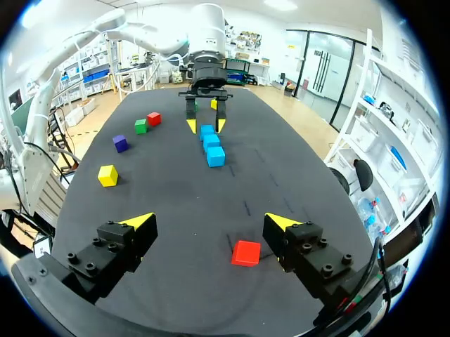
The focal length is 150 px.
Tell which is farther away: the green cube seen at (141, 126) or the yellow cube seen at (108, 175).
the green cube
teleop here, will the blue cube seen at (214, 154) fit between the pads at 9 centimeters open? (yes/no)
yes
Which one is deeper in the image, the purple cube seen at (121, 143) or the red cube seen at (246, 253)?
the purple cube
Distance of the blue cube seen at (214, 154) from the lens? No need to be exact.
29 centimeters
